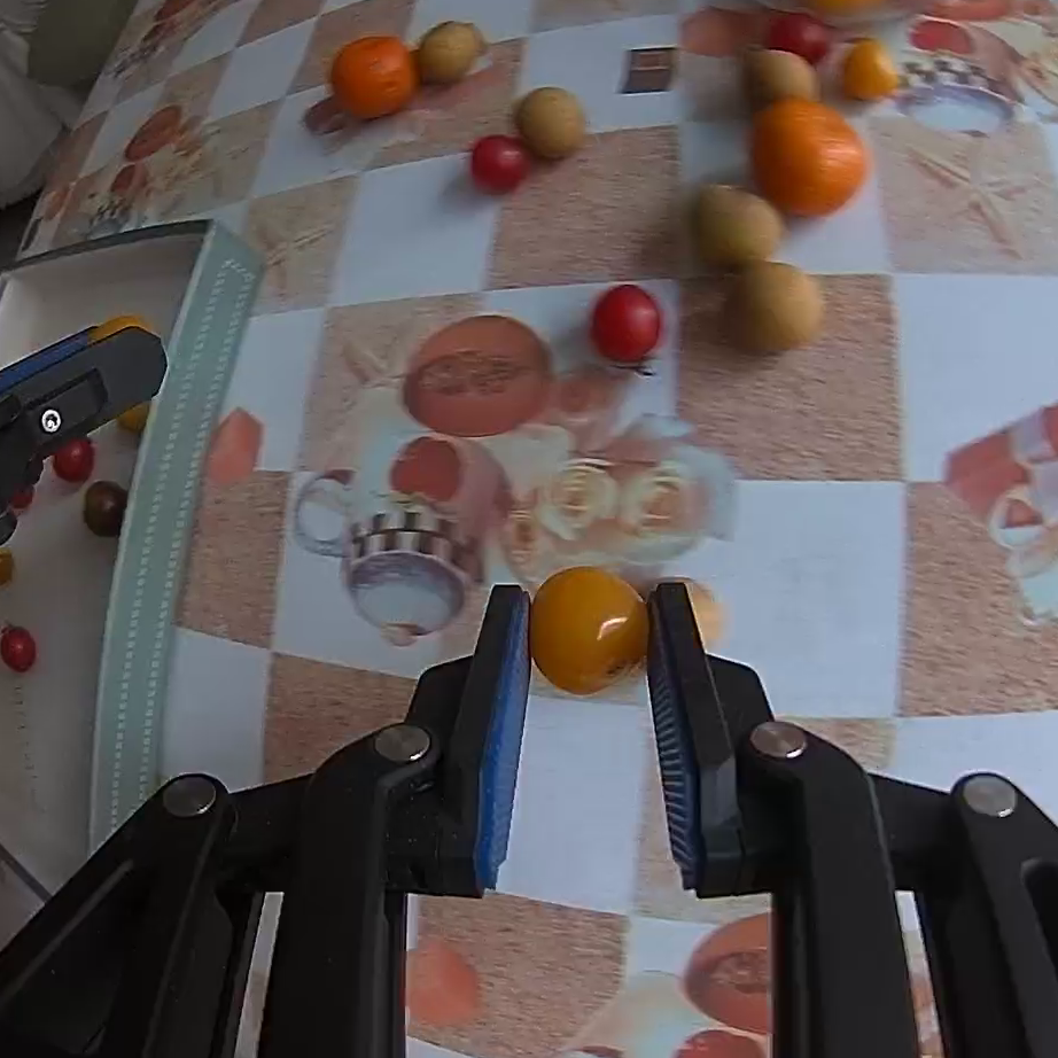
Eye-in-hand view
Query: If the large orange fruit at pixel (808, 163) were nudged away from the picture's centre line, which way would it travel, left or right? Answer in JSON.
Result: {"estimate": "right"}
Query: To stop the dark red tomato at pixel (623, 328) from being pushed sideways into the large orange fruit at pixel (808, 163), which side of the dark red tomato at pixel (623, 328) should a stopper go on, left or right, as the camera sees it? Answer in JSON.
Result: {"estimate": "right"}
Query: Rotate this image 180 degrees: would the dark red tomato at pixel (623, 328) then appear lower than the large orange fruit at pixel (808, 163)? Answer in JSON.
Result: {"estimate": "no"}
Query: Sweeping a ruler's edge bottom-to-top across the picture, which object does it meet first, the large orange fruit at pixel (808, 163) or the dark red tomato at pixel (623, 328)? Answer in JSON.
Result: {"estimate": "the dark red tomato"}
